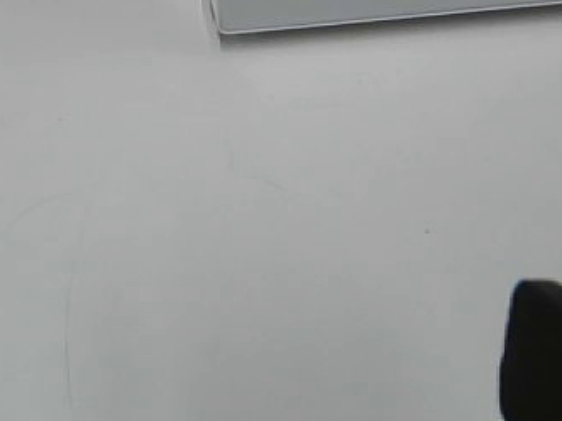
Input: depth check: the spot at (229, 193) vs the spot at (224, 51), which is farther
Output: The spot at (224, 51)
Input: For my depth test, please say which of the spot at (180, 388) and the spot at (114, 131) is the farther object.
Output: The spot at (114, 131)
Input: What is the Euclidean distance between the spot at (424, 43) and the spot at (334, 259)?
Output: 18.1 centimeters
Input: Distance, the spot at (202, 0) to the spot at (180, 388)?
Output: 28.9 centimeters
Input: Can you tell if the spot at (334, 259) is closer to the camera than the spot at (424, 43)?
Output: Yes
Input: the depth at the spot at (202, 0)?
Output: 56.6 centimeters
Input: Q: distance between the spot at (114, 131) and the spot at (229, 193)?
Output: 8.5 centimeters
